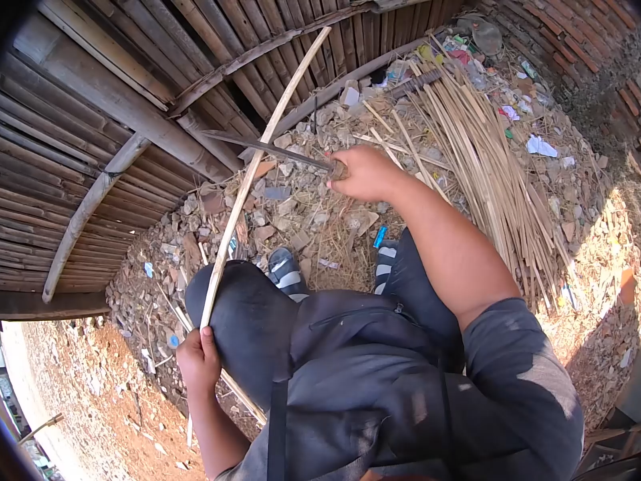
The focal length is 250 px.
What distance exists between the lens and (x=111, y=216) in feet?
2.362

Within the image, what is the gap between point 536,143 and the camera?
0.653m

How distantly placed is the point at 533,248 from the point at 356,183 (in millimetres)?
721

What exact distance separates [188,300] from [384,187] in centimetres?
38.3

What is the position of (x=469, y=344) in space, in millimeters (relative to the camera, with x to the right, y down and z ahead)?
(192, 138, 257)

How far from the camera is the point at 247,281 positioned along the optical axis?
0.407 m

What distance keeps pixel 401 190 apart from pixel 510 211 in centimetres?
60.4

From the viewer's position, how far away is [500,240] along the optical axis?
0.657 meters

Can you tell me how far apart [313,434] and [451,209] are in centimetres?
32.4

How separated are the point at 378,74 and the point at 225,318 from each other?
1.010m

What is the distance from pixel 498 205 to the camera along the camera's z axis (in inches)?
25.78

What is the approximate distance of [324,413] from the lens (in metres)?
0.250

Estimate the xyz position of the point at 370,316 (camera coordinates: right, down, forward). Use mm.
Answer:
(74, 115, 353)

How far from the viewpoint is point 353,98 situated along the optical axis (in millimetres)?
789

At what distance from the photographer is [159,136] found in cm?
48.2

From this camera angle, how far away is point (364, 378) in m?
0.292

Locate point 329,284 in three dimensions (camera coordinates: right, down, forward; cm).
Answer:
(2.6, 13.1, 71.8)

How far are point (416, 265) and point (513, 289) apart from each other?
171 millimetres
